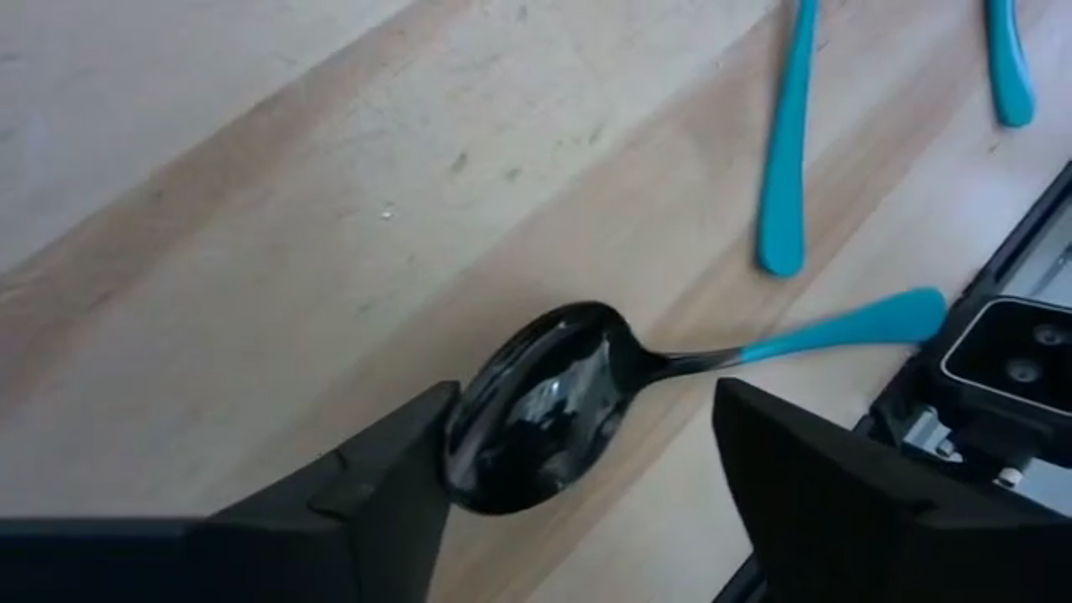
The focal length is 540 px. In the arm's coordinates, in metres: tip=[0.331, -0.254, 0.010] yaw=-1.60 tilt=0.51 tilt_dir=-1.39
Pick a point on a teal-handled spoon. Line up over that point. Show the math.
Teal-handled spoon: pixel (553, 402)
Where the gripper would land: (591, 401)
Gap right in the image ≈ -0.010 m
Gap up in the image ≈ 0.002 m
Image right, in the arm's axes = (cos(yaw), sin(yaw)) = (cos(-1.60), sin(-1.60)) = (-0.029, -1.000)
Image up, in the arm's axes = (-sin(yaw), cos(yaw)) = (1.000, -0.029)
Move = gap right · image right + gap up · image up = -0.010 · (-0.029, -1.000) + 0.002 · (1.000, -0.029) = (0.002, 0.010) m
Target = tip + move = (0.331, -0.254) + (0.002, 0.010) = (0.333, -0.244) m
Distance to move = √(0.002² + 0.010²) = 0.010 m
Lined up before moving (within 0.02 m)? 0.010 < 0.02, so yes
